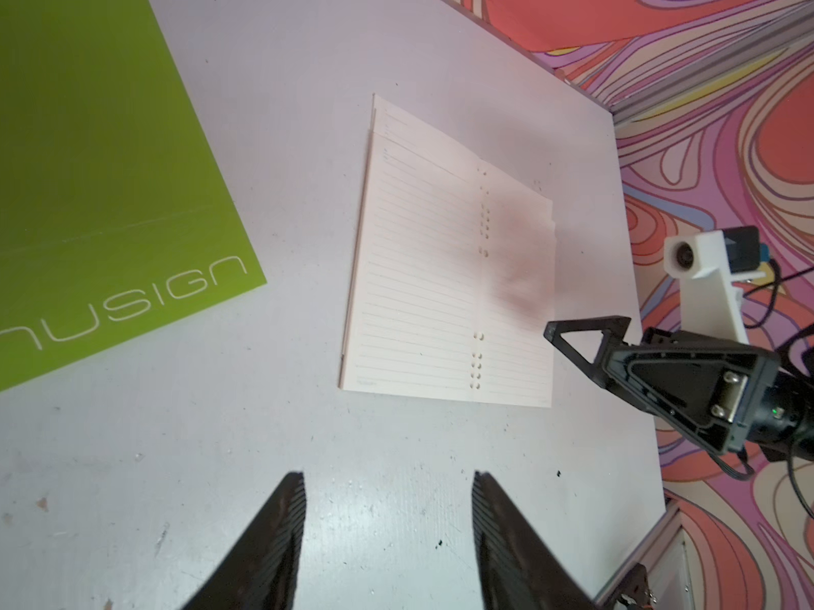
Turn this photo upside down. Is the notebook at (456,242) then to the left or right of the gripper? left
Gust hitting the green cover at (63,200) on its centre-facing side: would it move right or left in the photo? left
